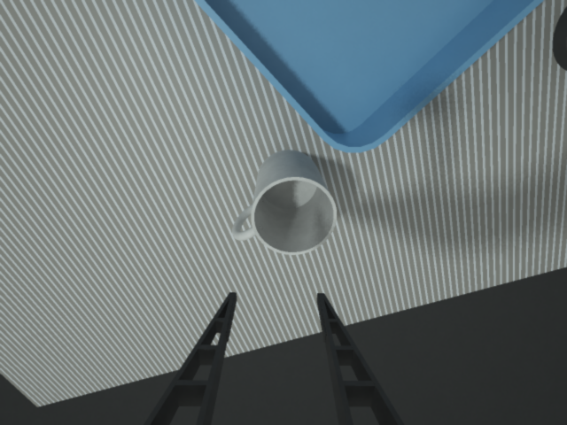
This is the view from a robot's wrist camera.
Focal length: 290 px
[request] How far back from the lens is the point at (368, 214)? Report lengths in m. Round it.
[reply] 0.41m
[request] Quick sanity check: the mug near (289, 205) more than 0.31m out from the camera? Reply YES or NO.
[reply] YES
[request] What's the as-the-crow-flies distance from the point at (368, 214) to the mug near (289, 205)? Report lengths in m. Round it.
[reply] 0.11m
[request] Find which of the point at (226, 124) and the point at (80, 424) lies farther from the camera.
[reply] the point at (80, 424)
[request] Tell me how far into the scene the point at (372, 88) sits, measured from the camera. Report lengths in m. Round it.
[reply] 0.34m
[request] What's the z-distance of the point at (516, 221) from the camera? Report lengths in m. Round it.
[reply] 0.42m
